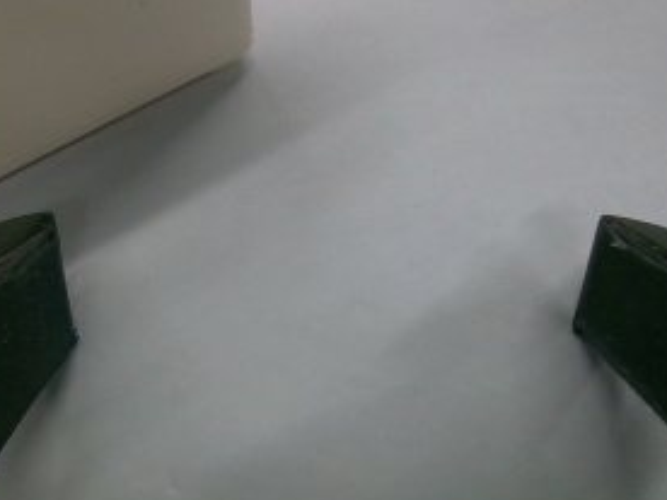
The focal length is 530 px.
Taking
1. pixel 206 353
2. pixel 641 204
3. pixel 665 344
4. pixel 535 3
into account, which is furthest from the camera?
pixel 535 3

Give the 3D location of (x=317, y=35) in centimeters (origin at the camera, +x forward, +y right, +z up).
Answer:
(12.5, -0.4, 5.1)

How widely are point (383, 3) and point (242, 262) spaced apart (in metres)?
0.077

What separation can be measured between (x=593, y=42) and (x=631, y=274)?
0.273ft

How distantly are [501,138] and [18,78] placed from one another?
0.315 feet

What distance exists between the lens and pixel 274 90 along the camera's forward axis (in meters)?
0.117

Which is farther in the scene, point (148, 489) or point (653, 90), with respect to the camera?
point (653, 90)

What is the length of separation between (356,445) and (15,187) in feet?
0.266

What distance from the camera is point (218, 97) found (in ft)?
0.375

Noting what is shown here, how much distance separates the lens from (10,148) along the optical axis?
0.095 meters

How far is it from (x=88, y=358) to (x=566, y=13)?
137mm

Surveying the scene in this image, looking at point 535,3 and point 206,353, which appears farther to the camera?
point 535,3

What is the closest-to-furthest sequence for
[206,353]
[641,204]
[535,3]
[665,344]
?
[665,344] → [206,353] → [641,204] → [535,3]

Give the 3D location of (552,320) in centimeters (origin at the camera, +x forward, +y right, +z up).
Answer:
(10.2, 4.1, -1.3)

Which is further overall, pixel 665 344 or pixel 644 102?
pixel 644 102

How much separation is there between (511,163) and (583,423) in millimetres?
53

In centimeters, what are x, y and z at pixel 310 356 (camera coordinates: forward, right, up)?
(9.4, -0.4, -1.9)

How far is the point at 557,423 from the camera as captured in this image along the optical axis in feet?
0.309

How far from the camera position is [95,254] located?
0.097 metres

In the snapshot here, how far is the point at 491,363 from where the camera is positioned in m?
0.097

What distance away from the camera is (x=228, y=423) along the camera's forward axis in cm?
8.7

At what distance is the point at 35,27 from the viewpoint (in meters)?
0.080

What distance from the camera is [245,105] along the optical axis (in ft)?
0.375
